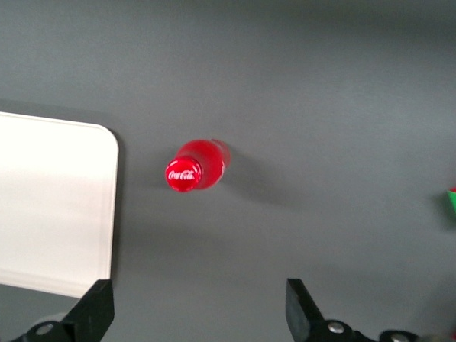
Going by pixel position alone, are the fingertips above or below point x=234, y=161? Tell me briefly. The fingertips appear below point x=234, y=161 in the camera image.
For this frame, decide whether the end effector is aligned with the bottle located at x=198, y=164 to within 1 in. no
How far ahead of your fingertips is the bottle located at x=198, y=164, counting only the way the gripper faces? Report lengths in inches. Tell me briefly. Approx. 3.7 in.
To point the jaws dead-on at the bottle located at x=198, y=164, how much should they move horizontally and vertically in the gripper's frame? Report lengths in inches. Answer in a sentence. You'd move 0.2 in left and 2.3 in up.
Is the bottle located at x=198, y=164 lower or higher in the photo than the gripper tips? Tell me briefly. In the photo, the bottle located at x=198, y=164 appears higher than the gripper tips.
